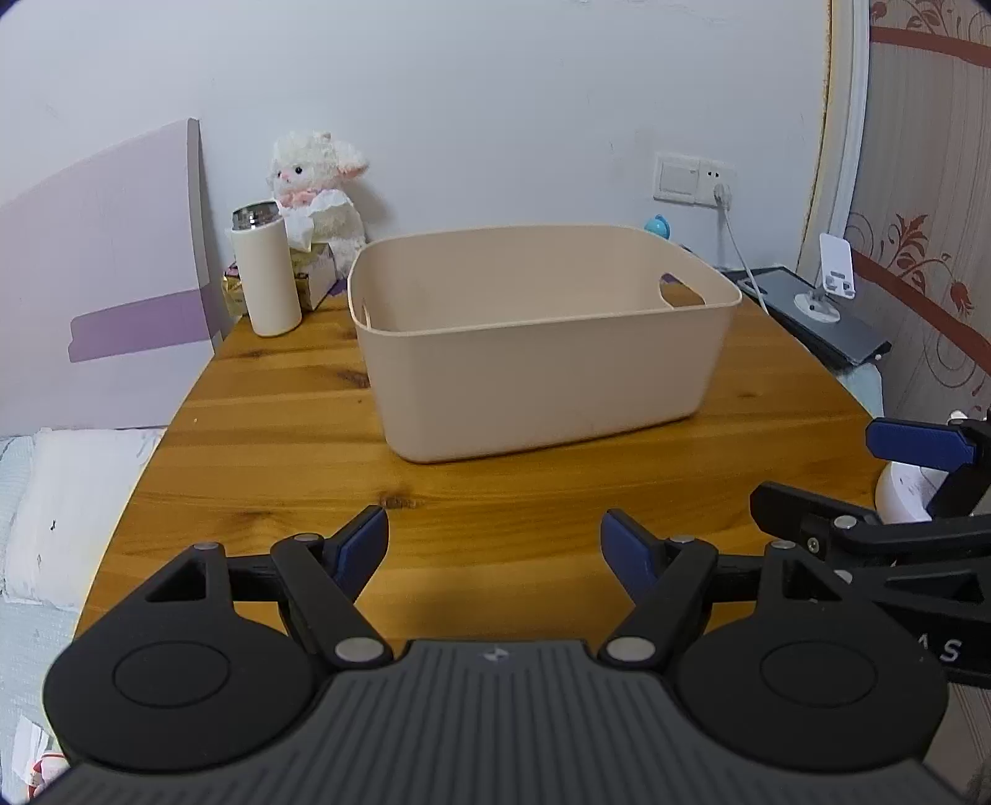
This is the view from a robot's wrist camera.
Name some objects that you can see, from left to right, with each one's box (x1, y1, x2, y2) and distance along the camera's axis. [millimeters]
- tissue box: [223, 243, 337, 318]; 549 mm
- white tumbler: [230, 201, 302, 337]; 426 mm
- white plush sheep: [268, 133, 368, 276]; 555 mm
- beige plastic bin: [348, 225, 741, 462]; 269 mm
- blue round object: [644, 214, 671, 239]; 699 mm
- white wall socket: [653, 153, 736, 207]; 720 mm

